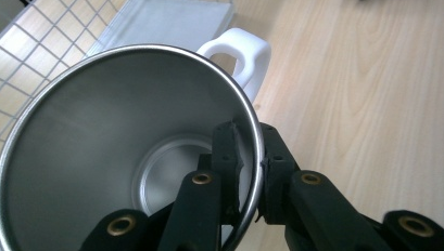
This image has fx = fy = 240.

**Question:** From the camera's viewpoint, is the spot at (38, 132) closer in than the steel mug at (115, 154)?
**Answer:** Yep

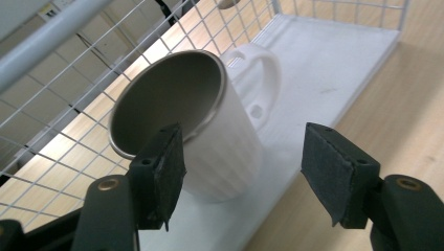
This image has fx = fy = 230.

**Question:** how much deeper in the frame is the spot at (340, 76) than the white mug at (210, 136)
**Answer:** About 94 millimeters

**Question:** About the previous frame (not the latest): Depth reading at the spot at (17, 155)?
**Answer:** About 97 millimeters

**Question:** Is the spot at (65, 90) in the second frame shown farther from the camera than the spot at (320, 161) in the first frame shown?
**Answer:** Yep

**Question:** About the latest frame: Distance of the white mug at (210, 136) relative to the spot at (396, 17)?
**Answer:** About 272 millimeters

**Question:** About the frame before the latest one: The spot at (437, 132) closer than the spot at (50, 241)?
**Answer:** Nope

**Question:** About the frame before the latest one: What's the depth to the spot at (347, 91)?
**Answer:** About 211 millimeters

